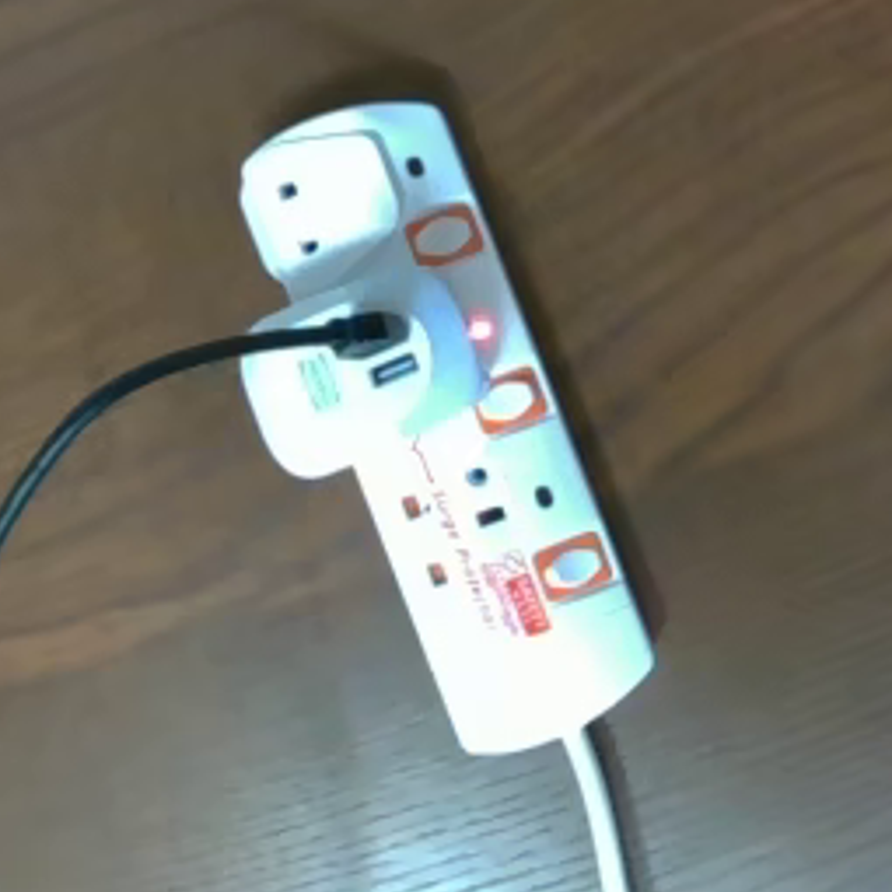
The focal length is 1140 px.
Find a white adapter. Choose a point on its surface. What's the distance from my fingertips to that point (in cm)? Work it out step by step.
Where the fingertips would meet: at (323, 873), depth: about 9.5 cm
White adapter: at (432, 411), depth: about 32.8 cm
Ahead = object depth - fingertip depth = 32.8 - 9.5 = 23.3 cm
Right of the fingertips: about 3.1 cm
Down from the fingertips: about -4.8 cm
Distance = sqrt(ahead^2 + right^2 + down^2) = sqrt(23.3^2 + 3.1^2 + (-4.8)^2) = 24.0 cm
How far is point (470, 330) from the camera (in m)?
0.346
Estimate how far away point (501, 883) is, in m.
0.384
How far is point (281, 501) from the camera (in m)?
0.397
